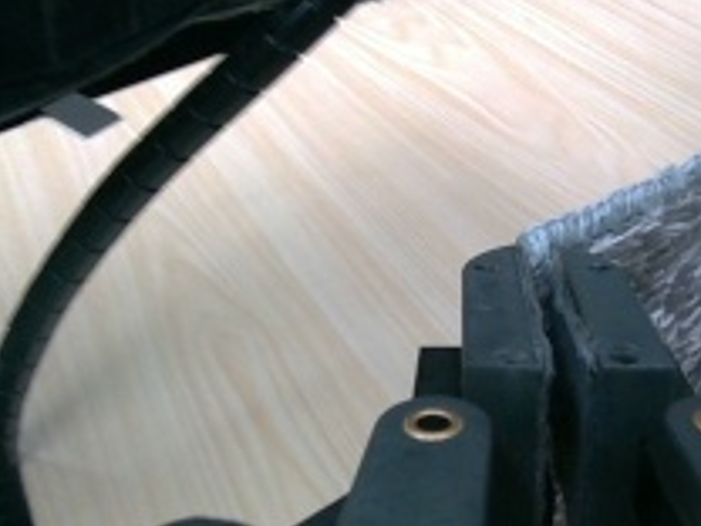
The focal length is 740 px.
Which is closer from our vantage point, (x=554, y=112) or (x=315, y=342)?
(x=315, y=342)

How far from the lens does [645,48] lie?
1.196 ft

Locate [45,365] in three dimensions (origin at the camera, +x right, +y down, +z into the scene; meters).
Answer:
(-0.106, 0.036, 0.280)

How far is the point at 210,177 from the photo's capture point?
347 millimetres

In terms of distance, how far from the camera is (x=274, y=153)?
35.4cm

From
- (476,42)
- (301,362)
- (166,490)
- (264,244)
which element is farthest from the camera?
(476,42)

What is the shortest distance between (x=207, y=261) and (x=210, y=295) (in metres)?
0.021

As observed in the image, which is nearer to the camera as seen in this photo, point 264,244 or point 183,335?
point 183,335

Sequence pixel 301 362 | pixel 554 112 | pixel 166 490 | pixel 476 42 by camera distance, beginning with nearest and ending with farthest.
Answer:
pixel 166 490 < pixel 301 362 < pixel 554 112 < pixel 476 42

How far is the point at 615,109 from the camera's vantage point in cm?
33.1

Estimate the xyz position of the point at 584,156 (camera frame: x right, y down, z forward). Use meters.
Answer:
(0.103, -0.047, 0.309)

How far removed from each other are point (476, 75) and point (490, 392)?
319 millimetres

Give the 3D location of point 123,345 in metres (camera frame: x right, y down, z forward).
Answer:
(-0.080, 0.030, 0.280)

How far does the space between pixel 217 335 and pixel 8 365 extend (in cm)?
7.2

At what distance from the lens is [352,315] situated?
26.8cm

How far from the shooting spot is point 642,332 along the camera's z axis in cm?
8.1

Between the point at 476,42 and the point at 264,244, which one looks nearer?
the point at 264,244

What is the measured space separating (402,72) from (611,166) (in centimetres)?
13.5

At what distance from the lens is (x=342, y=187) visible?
0.324m

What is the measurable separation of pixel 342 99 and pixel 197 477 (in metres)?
0.214

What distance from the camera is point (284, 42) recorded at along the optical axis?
148 millimetres

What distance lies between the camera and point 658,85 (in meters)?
0.339

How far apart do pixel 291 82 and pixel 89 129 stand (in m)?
0.103
